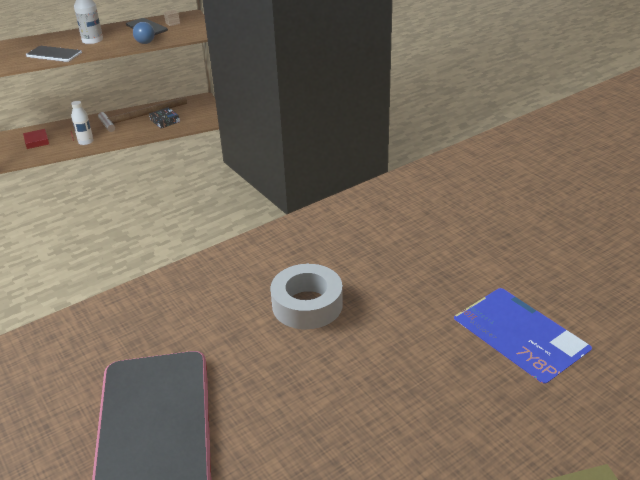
- Where along the depth axis is pixel (343, 331), counting from the camera? Answer in a sentence.
- The depth at pixel (343, 331) is 54.4 cm.
- Where along the depth axis is the card located at (523, 335), counting from the camera? Answer in a sentence.
- The depth at the card located at (523, 335) is 53.3 cm.
- Where along the depth axis is pixel (380, 143), counting from the camera? Answer in a sentence.
- The depth at pixel (380, 143) is 214.4 cm.
- Where along the depth axis is pixel (522, 68), counting from the camera? Answer in a sentence.
- The depth at pixel (522, 68) is 280.7 cm.
- Where along the depth axis is pixel (135, 381), counting from the camera? Answer in a sentence.
- The depth at pixel (135, 381) is 50.0 cm.
- Where along the depth axis is pixel (211, 113), counting from the camera? Answer in a sentence.
- The depth at pixel (211, 113) is 257.6 cm.
